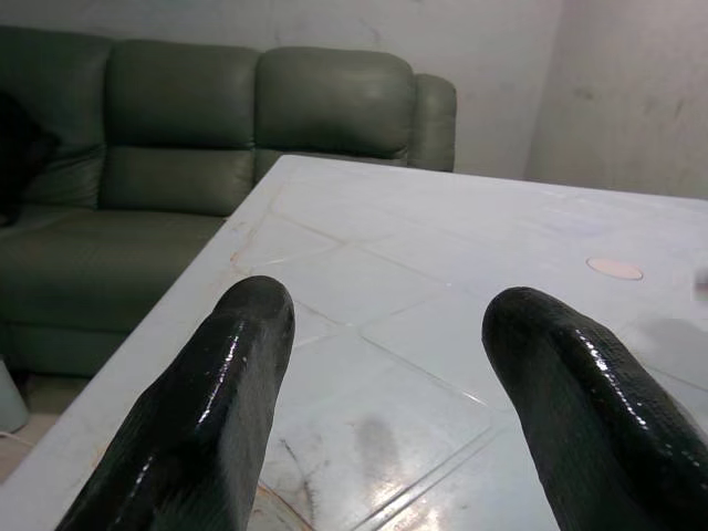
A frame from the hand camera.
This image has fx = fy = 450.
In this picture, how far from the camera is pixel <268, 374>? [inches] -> Close to 3.3 inches.
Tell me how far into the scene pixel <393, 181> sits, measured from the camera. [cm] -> It's roughly 74.0 centimetres from the lens.
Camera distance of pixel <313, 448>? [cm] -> It's about 20.6 centimetres away.
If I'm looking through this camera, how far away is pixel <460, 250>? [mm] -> Somewhere near 457 millimetres.
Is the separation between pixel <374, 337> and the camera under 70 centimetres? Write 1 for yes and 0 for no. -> 1
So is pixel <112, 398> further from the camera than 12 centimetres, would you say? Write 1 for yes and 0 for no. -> 1
